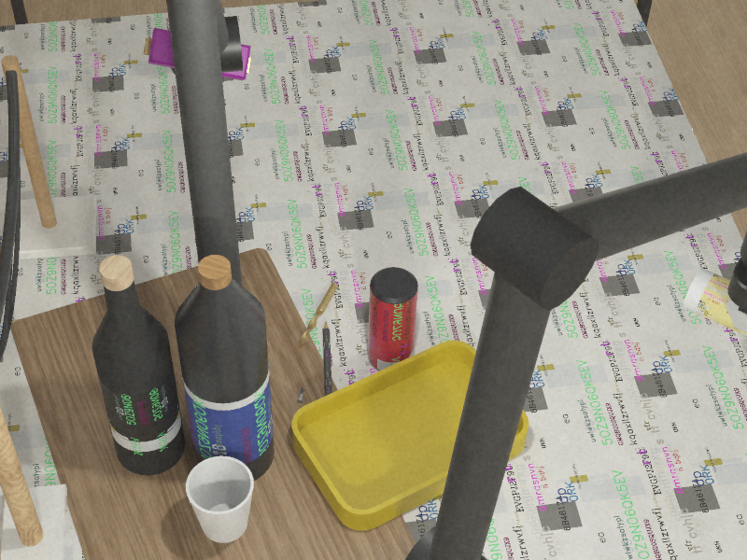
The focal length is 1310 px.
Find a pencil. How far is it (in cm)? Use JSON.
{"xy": [327, 360], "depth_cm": 152.7}
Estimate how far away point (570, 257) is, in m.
0.85
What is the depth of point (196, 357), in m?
1.26
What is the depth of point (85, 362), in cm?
152.8
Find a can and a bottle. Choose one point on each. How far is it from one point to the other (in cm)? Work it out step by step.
Can: pixel (391, 316), depth ≈ 144.5 cm
Bottle: pixel (136, 376), depth ≈ 129.6 cm
Difference across the image ≈ 25.9 cm
Depth difference = 144.5 − 129.6 = 14.9 cm
Total distance = √(difference across the image² + depth difference²) = √(25.9² + 14.9²) = 29.9 cm
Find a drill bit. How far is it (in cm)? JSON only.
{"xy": [318, 313], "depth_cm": 157.4}
